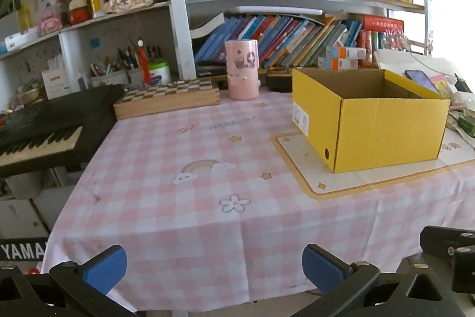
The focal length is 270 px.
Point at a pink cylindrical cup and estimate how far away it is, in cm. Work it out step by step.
Position in the image: (242, 69)
Edges: (226, 71), (258, 68)
Size in pixels = sqrt((258 - 226)**2 + (71 - 68)**2) = 32 px
Actual size ~ 8.4 cm
Depth = focal length * actual size / size in pixels = 270 * 8.4 / 32 = 70.9 cm
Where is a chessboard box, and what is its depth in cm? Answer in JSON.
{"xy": [167, 96], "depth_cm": 68.5}
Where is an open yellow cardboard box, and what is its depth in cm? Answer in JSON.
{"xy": [372, 122], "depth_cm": 34.3}
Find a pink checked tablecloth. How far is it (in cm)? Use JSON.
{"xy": [200, 184], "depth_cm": 40.6}
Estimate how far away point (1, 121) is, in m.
0.756
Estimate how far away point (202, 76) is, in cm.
82.8
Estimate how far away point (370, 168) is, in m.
0.390
